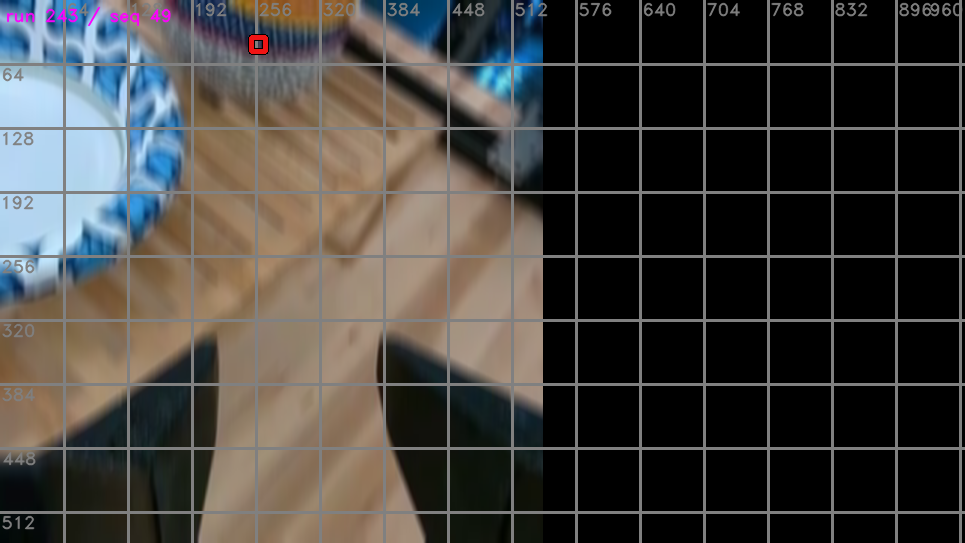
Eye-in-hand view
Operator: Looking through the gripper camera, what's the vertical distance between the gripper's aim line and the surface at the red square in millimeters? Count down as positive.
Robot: -83
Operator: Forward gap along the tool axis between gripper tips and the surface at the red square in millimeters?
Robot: 184
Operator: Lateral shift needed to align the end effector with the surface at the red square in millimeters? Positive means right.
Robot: -9
